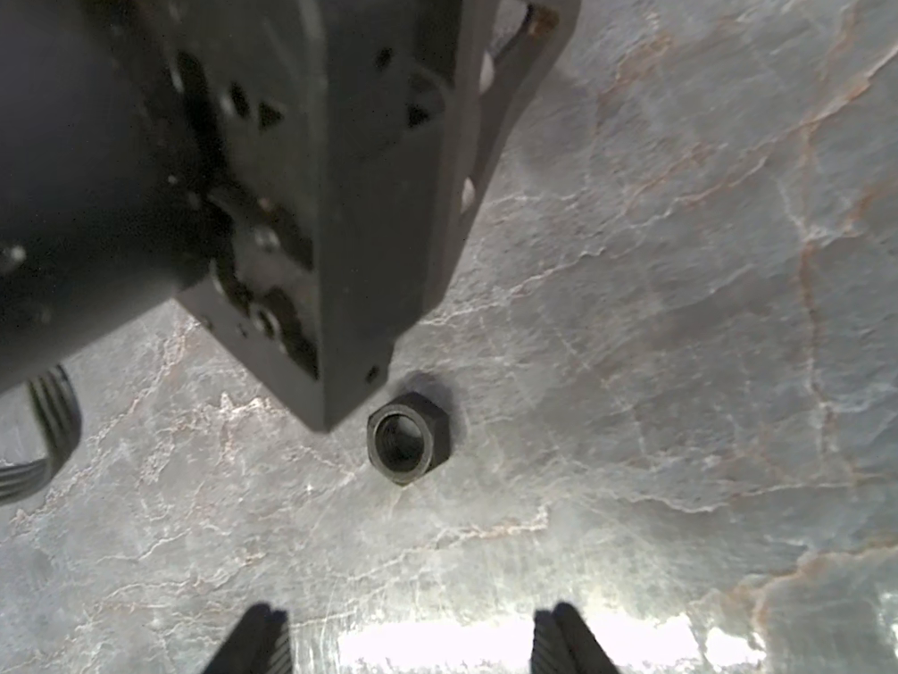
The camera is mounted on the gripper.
> What is the Euclidean distance from the gripper fingertips to the nut seen at [409, 440]?
[a] 62.0 cm [b] 15.0 cm [c] 30.5 cm [d] 7.4 cm
[d]
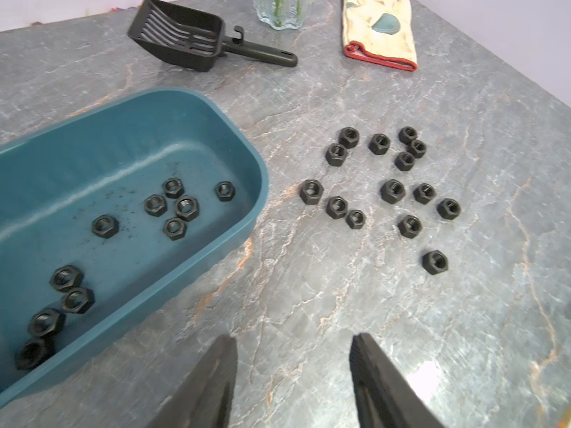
> What is the Euclidean distance from the gripper fingertips to the black slotted scoop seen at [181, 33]?
[a] 44.0 cm [b] 23.4 cm [c] 82.7 cm
[a]
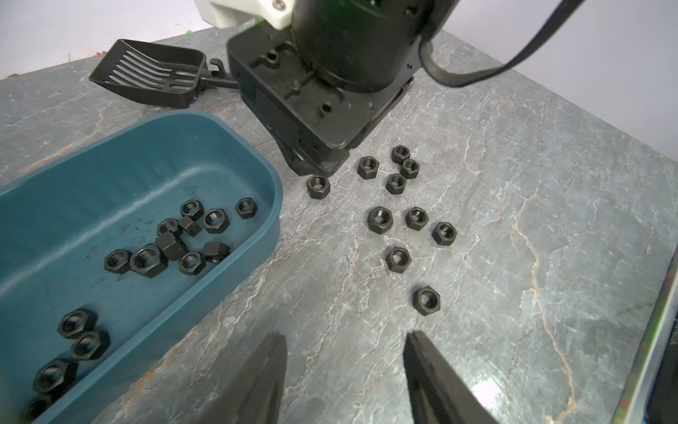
> What is the Euclidean distance from the gripper fingertips to the black slotted scoop?
[a] 22.1 cm [b] 31.0 cm [c] 15.7 cm [d] 43.6 cm
[d]
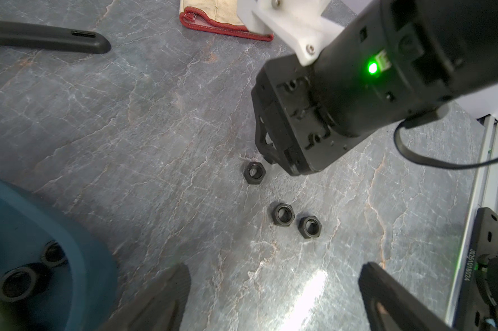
> What is the Euclidean distance from the gripper fingertips to the lone nut?
[a] 12.4 cm [b] 8.3 cm [c] 18.5 cm
[a]
